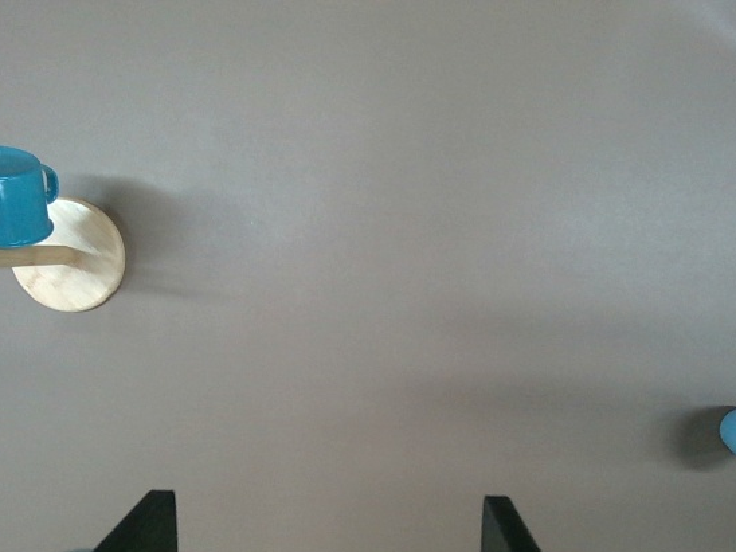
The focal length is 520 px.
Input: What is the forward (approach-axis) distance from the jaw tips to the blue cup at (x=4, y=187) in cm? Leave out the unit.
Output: 29.2
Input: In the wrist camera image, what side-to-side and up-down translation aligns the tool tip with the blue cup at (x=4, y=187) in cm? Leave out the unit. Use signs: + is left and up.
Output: +29.7, +15.8
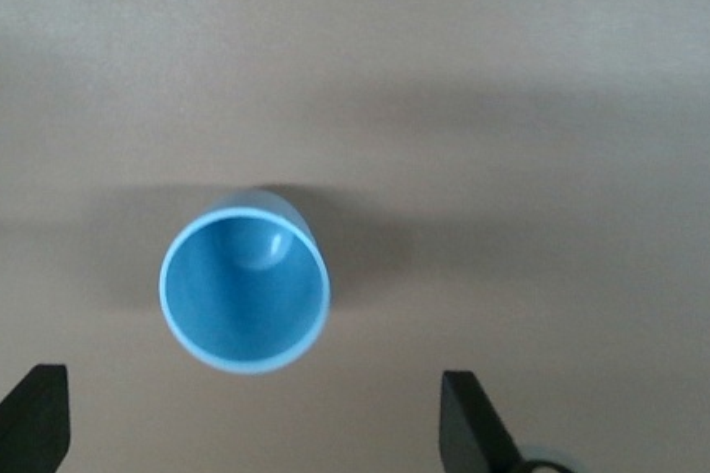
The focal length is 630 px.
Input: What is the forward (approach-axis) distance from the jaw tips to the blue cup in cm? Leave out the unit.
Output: 22.2
